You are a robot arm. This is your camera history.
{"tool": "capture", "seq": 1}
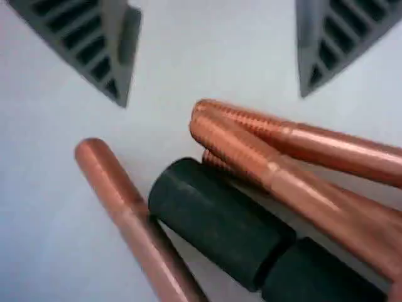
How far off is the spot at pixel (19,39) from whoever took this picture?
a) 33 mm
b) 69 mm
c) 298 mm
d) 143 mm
d
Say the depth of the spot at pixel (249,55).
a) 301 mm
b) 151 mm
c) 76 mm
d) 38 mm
b
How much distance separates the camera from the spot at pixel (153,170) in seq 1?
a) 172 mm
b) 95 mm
a
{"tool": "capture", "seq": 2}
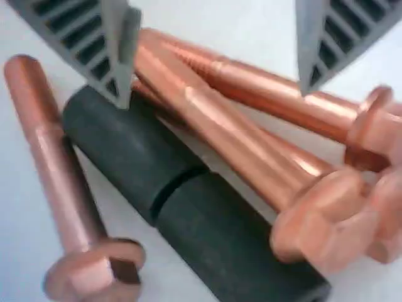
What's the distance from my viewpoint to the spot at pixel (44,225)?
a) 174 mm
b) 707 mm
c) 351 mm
a
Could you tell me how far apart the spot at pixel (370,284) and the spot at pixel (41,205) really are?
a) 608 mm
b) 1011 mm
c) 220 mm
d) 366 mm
c
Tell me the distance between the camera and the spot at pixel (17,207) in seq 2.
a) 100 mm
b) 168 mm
b
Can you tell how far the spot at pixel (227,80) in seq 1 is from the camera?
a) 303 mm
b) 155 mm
b
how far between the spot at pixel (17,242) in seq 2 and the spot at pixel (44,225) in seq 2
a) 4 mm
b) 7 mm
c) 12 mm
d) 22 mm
d
